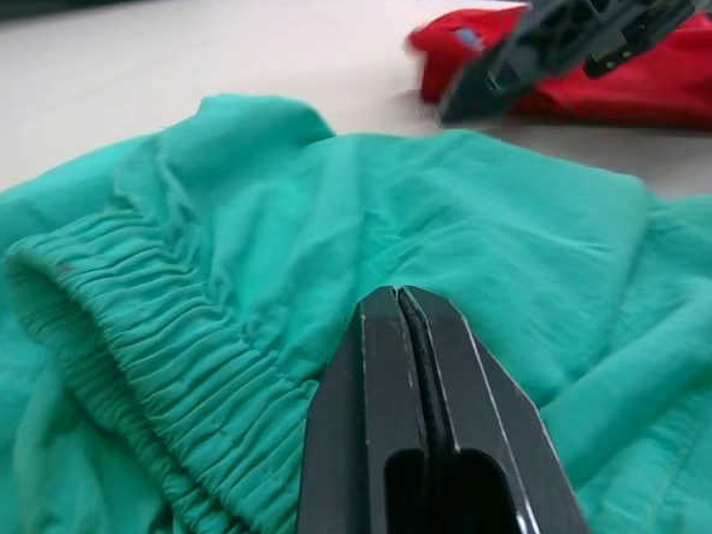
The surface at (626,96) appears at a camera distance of 25.0 cm.
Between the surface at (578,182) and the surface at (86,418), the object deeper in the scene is the surface at (578,182).
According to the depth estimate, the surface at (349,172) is 14.8 cm from the camera.
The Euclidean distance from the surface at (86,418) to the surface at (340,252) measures 6.3 cm.
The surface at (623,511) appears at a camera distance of 7.5 cm.
